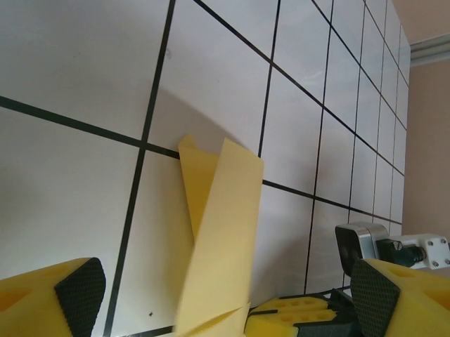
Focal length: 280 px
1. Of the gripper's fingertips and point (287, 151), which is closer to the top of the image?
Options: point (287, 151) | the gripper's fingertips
point (287, 151)
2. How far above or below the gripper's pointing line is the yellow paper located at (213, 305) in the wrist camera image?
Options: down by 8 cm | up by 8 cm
down by 8 cm
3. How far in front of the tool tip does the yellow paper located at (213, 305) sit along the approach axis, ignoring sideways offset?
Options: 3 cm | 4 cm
4 cm
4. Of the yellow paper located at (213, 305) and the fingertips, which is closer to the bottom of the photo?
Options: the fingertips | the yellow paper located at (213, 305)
the yellow paper located at (213, 305)
